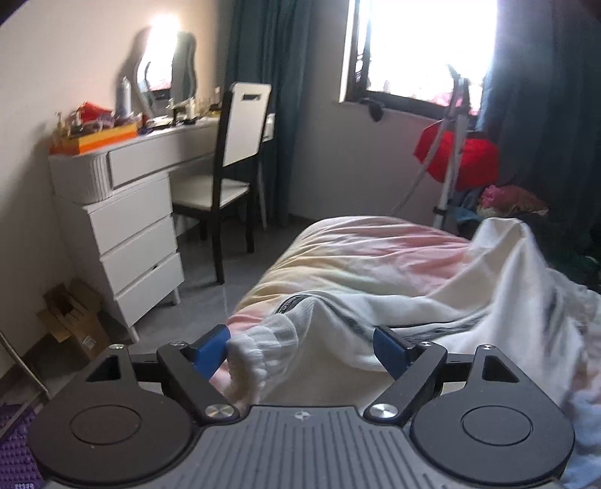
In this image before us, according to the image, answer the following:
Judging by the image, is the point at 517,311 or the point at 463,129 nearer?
the point at 517,311

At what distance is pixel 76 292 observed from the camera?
2.917 ft

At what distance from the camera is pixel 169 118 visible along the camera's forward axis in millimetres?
1046

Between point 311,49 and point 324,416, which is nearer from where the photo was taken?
point 324,416

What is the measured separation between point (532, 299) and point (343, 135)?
1478mm

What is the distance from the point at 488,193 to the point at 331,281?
1.165 metres

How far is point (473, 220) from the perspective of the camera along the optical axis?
113.2 cm

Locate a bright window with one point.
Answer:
(425, 49)

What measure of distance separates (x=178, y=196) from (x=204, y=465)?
133.9cm

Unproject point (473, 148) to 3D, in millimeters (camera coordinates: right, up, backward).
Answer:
(745, 500, -984)

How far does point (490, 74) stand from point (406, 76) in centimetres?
51.5

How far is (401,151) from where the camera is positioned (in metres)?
1.428

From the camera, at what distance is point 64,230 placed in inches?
31.12

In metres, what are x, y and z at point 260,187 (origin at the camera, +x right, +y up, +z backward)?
(-0.259, 0.450, -1.631)

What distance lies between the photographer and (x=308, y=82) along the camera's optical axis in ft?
4.725

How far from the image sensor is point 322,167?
166.8 cm

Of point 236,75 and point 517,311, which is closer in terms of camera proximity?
point 517,311

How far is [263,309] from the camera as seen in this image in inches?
14.93
